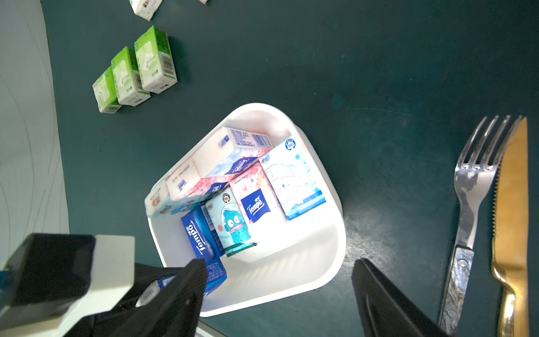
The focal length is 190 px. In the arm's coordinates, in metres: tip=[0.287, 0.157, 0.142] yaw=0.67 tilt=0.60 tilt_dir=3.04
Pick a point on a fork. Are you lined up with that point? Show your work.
Fork: at (474, 174)
Spot straight below the gripper: (326, 211)
Gap right in the image ≈ 0.119 m
Gap up in the image ≈ 0.041 m
Image right, in the arm's axes = (cos(yaw), sin(yaw)) = (cos(0.67), sin(0.67)) = (0.784, 0.621)
Image up, in the arm's axes = (-sin(yaw), cos(yaw)) = (-0.621, 0.784)
Move = gap right × image right + gap up × image up = 0.119 × (0.784, 0.621) + 0.041 × (-0.621, 0.784) = (0.068, 0.106) m
New position = tip + move = (0.287, 0.157) + (0.068, 0.106) = (0.355, 0.263) m
Distance to move = √(0.068² + 0.106²) = 0.126 m
Lined up (within 0.02 m)? 0.126 ≥ 0.02, so no
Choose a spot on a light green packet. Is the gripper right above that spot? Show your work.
Light green packet: at (132, 94)
Spot straight below the gripper: (326, 211)
Gap right in the image ≈ -0.318 m
Gap up in the image ≈ 0.150 m
Image right, in the arm's axes = (cos(yaw), sin(yaw)) = (cos(0.67), sin(0.67)) = (0.784, 0.621)
Image up, in the arm's axes = (-sin(yaw), cos(yaw)) = (-0.621, 0.784)
Move = gap right × image right + gap up × image up = -0.318 × (0.784, 0.621) + 0.150 × (-0.621, 0.784) = (-0.342, -0.080) m
New position = tip + move = (0.287, 0.157) + (-0.342, -0.080) = (-0.055, 0.077) m
Distance to move = √((-0.342)² + (-0.080)²) = 0.351 m
Lined up (within 0.02 m)? 0.351 ≥ 0.02, so no
